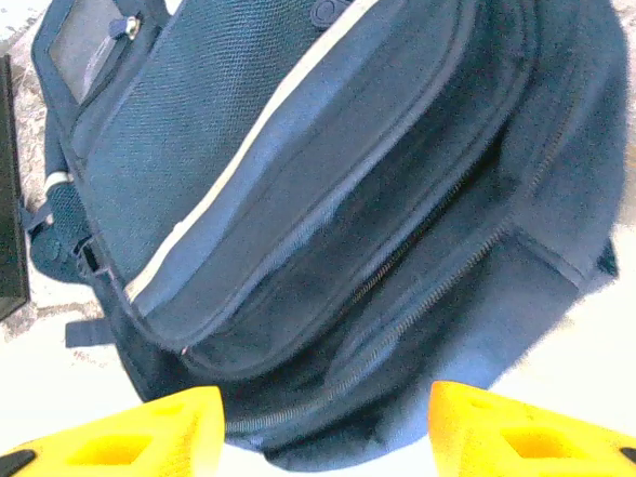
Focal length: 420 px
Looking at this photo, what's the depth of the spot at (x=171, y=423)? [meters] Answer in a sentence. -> It's roughly 0.073 meters from the lens.
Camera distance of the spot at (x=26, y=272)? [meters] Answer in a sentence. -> It's about 0.469 meters away.
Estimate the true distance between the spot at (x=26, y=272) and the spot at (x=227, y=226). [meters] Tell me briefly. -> roughly 0.405 meters
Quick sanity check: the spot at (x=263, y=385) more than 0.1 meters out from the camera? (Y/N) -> Y.
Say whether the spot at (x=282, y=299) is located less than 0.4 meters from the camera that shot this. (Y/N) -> Y.
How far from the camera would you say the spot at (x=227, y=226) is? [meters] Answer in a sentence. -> Its depth is about 0.184 meters.
